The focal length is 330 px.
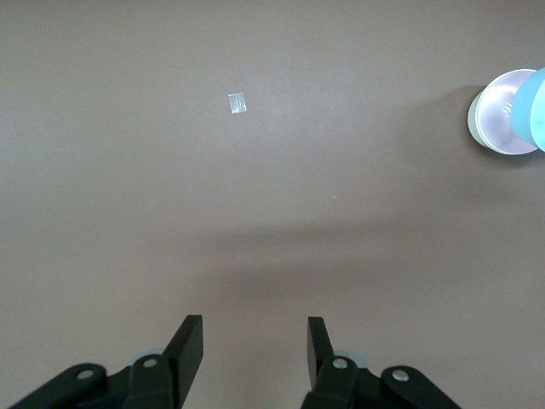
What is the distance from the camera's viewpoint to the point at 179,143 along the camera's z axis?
0.538 m

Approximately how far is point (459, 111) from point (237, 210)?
15.27 inches

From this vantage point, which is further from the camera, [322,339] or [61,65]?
[61,65]

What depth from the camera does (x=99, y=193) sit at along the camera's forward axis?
22.01 inches

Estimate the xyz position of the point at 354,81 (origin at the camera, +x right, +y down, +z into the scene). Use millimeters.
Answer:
(124, -197, 511)

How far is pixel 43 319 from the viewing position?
0.607m

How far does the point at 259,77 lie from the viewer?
0.515 m

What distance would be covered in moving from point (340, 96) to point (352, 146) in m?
0.081

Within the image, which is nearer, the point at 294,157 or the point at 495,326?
the point at 294,157

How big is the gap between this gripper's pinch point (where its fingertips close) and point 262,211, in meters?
0.395

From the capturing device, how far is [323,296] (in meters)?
0.580

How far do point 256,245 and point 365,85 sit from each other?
313 mm

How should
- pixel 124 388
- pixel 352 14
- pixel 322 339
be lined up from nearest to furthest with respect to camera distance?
pixel 124 388, pixel 322 339, pixel 352 14

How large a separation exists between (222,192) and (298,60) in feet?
0.787

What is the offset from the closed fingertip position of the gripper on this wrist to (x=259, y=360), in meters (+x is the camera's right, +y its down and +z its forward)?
(-0.019, 0.220, 0.444)

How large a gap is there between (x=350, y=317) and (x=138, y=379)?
0.530m

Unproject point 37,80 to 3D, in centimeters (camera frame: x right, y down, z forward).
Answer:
(-38.4, -20.6, 52.7)

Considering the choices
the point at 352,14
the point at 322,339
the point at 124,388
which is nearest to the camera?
the point at 124,388

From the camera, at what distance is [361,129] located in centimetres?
52.4

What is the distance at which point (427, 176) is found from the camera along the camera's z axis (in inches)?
21.06

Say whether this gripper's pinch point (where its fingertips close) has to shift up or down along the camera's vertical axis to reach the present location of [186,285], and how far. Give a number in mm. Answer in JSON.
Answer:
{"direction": "down", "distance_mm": 76}

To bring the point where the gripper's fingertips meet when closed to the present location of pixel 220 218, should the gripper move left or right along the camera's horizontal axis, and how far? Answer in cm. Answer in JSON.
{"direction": "left", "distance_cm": 8.1}

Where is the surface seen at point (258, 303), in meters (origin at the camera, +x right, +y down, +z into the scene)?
(-0.030, 0.170, 0.587)

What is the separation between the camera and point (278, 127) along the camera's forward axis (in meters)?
0.528

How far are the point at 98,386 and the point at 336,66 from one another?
0.513 m

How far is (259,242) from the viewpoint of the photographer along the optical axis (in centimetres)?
56.6

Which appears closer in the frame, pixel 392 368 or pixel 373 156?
pixel 392 368
